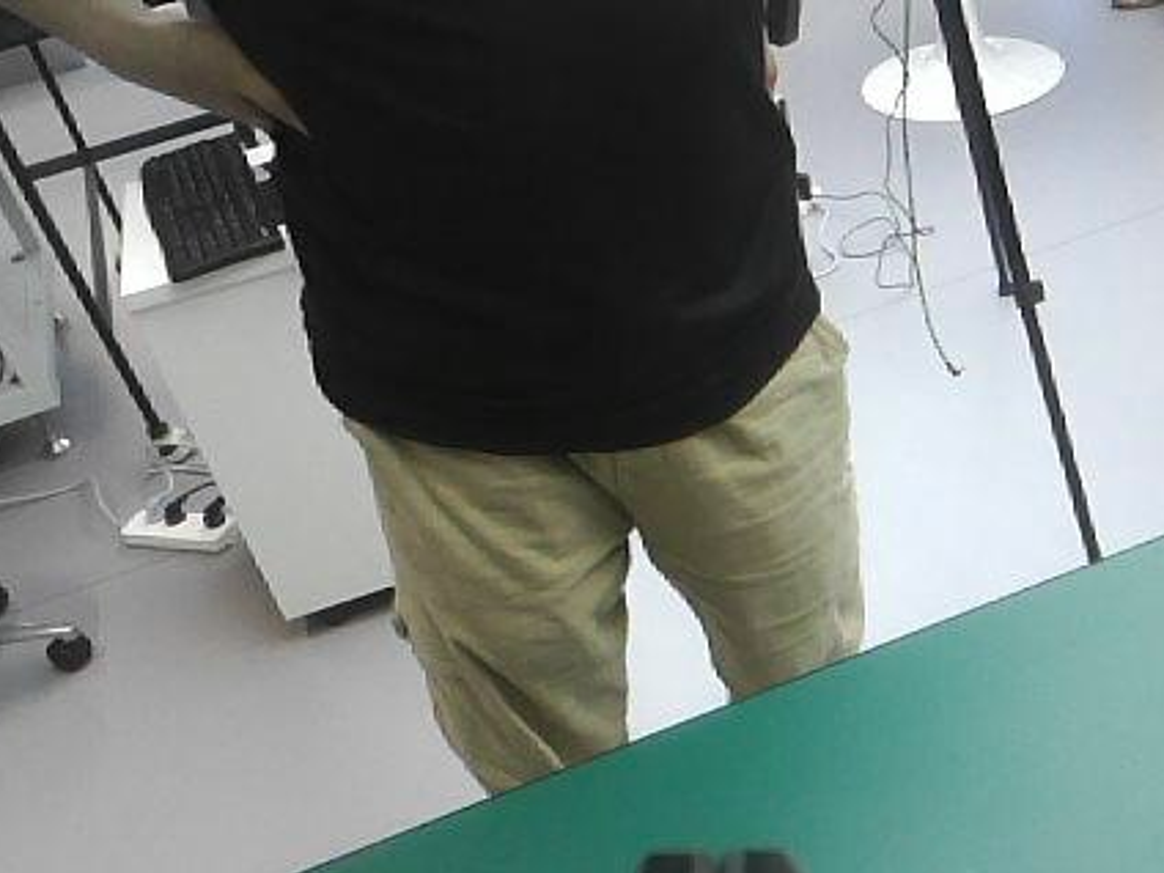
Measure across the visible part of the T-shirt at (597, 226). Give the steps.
True size ≈ 32.4 cm
Edge pixels: (289, 226), (797, 226)
Apparent size = 797 - 289 = 508 px
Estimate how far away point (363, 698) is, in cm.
200.9
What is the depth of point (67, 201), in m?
2.792
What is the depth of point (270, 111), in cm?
78.1
